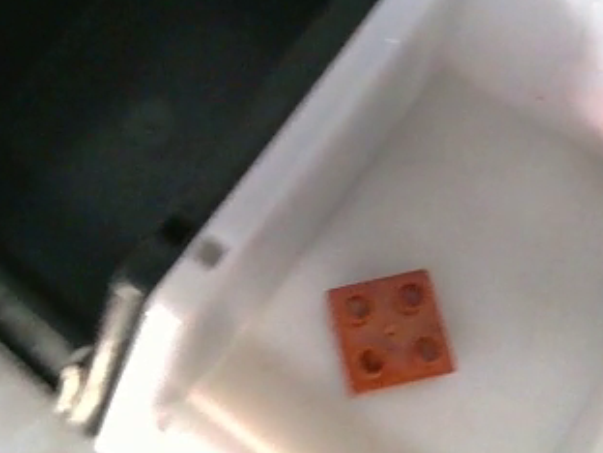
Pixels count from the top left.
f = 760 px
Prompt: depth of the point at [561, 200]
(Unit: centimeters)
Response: 25.7 centimeters.

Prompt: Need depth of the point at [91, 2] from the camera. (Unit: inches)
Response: 10.9 inches.

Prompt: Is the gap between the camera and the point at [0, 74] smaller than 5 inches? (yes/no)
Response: No.

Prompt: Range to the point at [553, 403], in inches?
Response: 9.4 inches.

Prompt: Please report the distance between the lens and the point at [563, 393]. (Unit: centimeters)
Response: 24.0 centimeters.

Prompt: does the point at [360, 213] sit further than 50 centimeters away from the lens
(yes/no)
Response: No.

